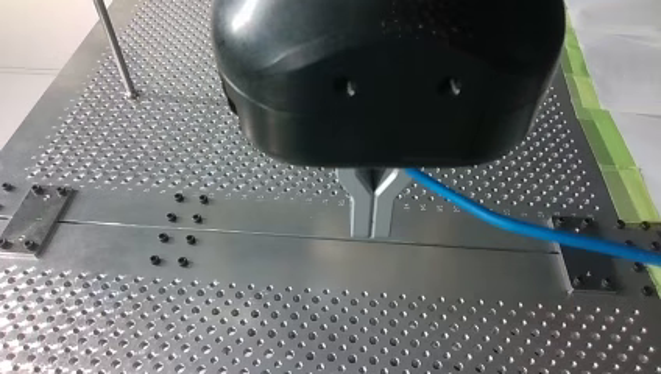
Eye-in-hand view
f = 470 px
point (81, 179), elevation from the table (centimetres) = 0
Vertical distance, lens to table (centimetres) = 44
